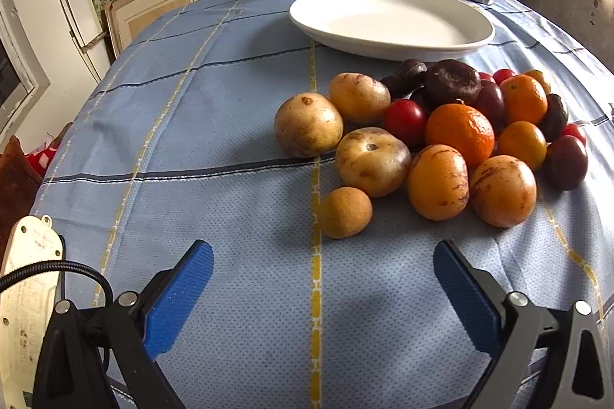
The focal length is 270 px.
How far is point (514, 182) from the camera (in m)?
0.12
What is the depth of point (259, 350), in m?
0.10
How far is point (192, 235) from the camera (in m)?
0.15
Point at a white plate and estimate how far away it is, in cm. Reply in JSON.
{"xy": [381, 21], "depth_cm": 31.3}
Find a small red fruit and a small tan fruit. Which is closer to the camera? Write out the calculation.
Small red fruit: pixel (403, 119), depth: about 16.5 cm
Small tan fruit: pixel (344, 214), depth: about 13.0 cm
Depths: 13.0 < 16.5
Closer: small tan fruit
